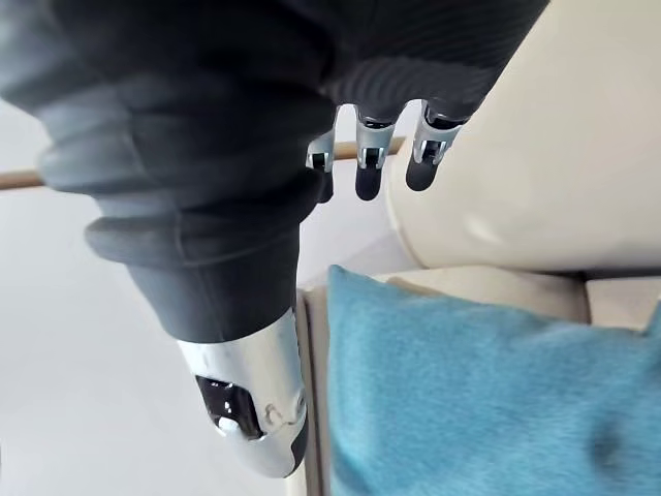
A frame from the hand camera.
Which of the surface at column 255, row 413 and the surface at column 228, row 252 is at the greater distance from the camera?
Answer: Probably the surface at column 255, row 413.
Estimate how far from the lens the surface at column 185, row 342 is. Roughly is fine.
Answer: 3in.
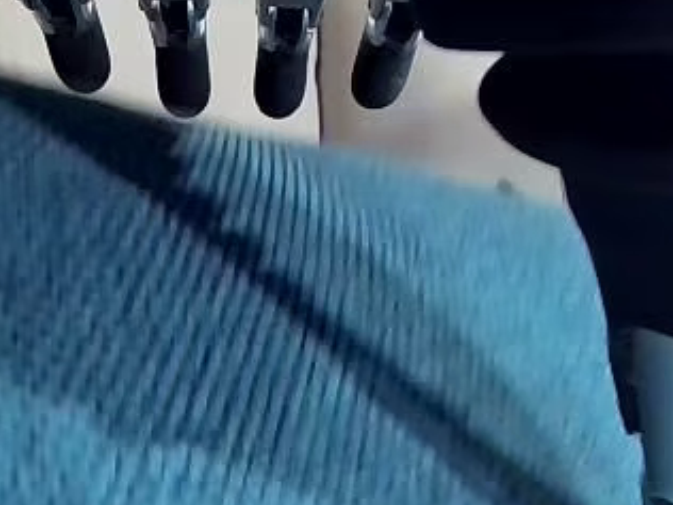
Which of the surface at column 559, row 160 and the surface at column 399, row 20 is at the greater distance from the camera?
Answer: Probably the surface at column 399, row 20.
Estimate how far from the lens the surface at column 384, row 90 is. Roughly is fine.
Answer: 6in.
